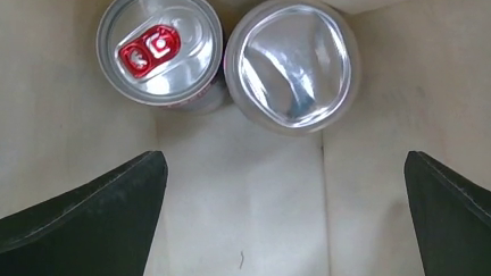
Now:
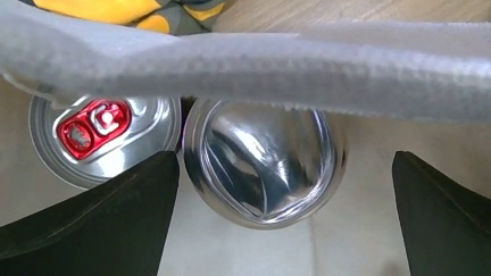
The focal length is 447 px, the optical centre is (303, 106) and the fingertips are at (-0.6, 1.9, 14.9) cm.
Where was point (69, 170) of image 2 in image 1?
[128, 88]
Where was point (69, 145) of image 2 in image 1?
[129, 66]
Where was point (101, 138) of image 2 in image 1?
[155, 60]
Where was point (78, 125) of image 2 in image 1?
[137, 49]
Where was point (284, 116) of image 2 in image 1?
[311, 39]
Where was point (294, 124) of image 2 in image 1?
[319, 46]
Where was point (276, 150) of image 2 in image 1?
[303, 65]
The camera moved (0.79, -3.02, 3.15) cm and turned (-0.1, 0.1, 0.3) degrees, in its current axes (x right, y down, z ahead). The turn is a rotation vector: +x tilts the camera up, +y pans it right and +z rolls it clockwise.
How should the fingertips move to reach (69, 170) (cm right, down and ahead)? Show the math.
Same point in image 1: (128, 88)
Lens distortion: small
Without the rotation = (128, 88) rotated by (0.1, -0.1, -0.3) degrees = (127, 88)
Parallax in y = 88 - 170 = -82 px
Pixels from centre = 88 - 106 = -18 px
Depth = (focal length · move down - pixels from centre · move ahead) / parallax = (447 · (-3.02) - (-18) · 3.15) / (-82) = (-1349.94 - (-56.7)) / (-82) = -1293.24 / (-82) = 15.8 cm
Right of the camera = (x - centre x) · depth / focal length = (69 - 303) · 15.8 / 447 = -8.3 cm
Down from the camera = (y - centre y) · depth / focal length = (170 - 106) · 15.8 / 447 = 2.3 cm
Offset = (right, down, depth) - fingertips = (-8.3, 2.3, 15.8) - (-0.6, 1.9, 14.9) = (-7.7, 0.4, 0.9) cm
Would closing now pinch that exact spot? no
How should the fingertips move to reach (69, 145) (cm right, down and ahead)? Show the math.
Same point in image 1: (129, 66)
Lens distortion: small
Without the rotation = (129, 66) rotated by (0.1, -0.1, -0.3) degrees = (128, 66)
Parallax in y = 66 - 145 = -79 px
Pixels from centre = 66 - 106 = -40 px
Depth = (focal length · move down - pixels from centre · move ahead) / parallax = (447 · (-3.02) - (-40) · 3.15) / (-79) = (-1349.94 - (-126)) / (-79) = -1223.94 / (-79) = 15.5 cm
Right of the camera = (x - centre x) · depth / focal length = (69 - 303) · 15.5 / 447 = -8.1 cm
Down from the camera = (y - centre y) · depth / focal length = (145 - 106) · 15.5 / 447 = 1.4 cm
Offset = (right, down, depth) - fingertips = (-8.1, 1.4, 15.5) - (-0.6, 1.9, 14.9) = (-7.5, -0.5, 0.6) cm
Would closing now pinch that exact spot? no
